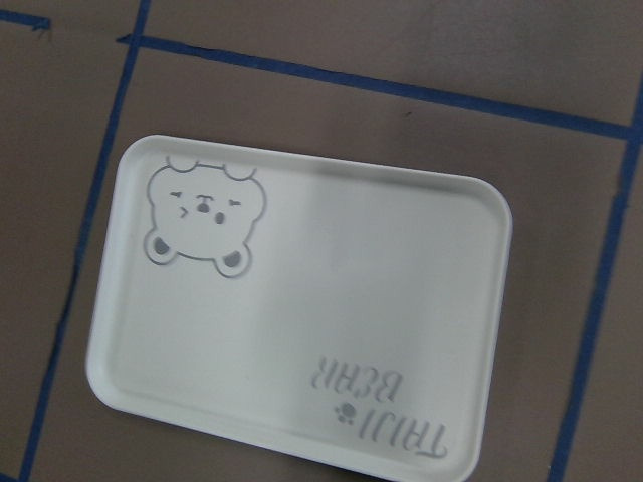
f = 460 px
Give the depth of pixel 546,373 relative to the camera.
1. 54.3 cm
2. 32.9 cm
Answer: 2
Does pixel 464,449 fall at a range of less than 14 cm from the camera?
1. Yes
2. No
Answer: 2
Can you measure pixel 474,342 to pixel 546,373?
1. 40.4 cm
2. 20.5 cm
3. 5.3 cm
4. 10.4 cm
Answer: 3
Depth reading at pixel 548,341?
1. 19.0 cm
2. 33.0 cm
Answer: 2
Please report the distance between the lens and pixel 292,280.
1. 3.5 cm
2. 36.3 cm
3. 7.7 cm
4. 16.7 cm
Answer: 2
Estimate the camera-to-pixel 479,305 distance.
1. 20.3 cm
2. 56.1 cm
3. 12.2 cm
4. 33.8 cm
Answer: 4
